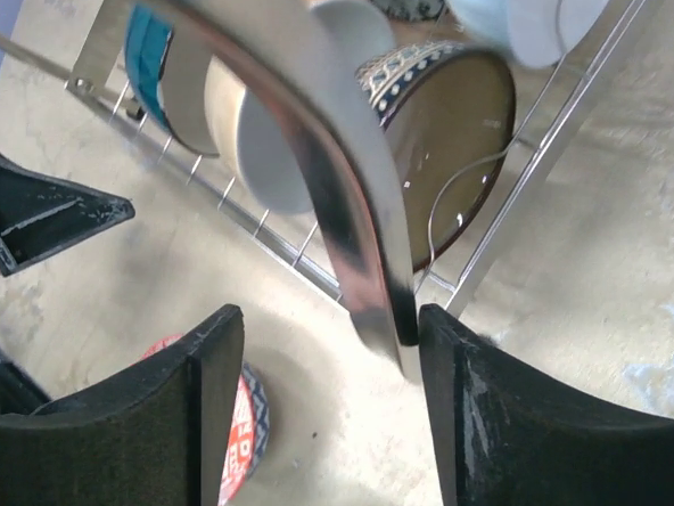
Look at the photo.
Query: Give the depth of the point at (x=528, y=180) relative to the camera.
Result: It's 291 mm away.
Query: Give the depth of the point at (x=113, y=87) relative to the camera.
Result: It's 494 mm away.
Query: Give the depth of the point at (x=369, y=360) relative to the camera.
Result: It's 324 mm away.
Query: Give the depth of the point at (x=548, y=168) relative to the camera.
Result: It's 287 mm away.
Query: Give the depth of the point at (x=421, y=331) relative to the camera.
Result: It's 145 mm away.
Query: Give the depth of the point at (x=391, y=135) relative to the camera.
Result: It's 192 mm away.
